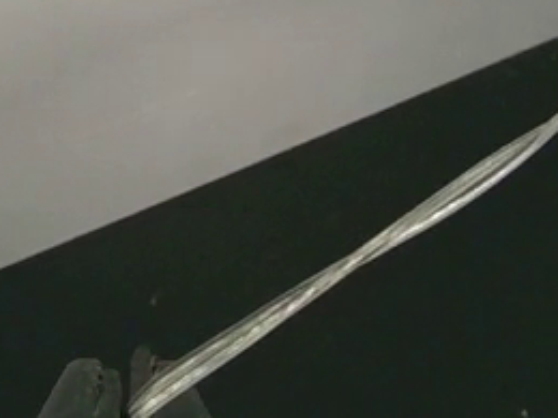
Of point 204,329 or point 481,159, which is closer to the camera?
point 204,329

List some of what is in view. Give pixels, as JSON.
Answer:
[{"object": "wire", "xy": [402, 228]}]

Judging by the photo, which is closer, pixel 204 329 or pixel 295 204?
pixel 204 329

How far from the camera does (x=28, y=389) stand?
0.460 m

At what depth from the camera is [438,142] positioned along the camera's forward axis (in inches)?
24.35

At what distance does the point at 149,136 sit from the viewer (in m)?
0.521

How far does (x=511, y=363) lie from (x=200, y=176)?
0.219 meters

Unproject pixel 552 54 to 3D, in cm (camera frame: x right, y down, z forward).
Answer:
(21.1, -12.3, 69.5)

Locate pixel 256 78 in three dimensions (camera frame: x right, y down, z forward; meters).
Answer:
(-0.015, -0.085, 0.545)

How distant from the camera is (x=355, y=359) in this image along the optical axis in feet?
1.603

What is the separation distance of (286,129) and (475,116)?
14.3 cm

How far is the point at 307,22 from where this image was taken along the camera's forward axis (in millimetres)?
539

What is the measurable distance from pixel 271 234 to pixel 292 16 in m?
0.139

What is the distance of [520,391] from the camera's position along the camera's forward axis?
1.583 feet

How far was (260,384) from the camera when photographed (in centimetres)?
47.3

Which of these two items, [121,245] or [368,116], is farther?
[368,116]

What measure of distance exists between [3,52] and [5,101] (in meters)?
0.032

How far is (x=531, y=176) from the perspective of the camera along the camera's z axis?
23.57 inches
